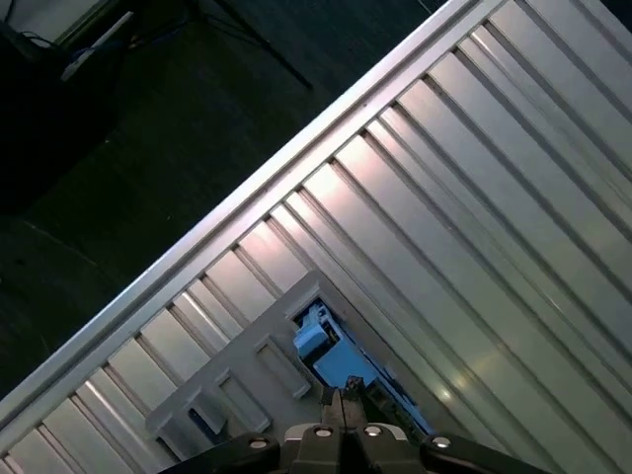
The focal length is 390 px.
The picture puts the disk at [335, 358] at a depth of 20cm.
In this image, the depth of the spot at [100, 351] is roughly 35cm.
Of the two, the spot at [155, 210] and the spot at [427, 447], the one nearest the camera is the spot at [427, 447].
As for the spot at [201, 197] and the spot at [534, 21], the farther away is the spot at [201, 197].
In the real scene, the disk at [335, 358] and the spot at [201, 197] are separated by 107cm, point to point.
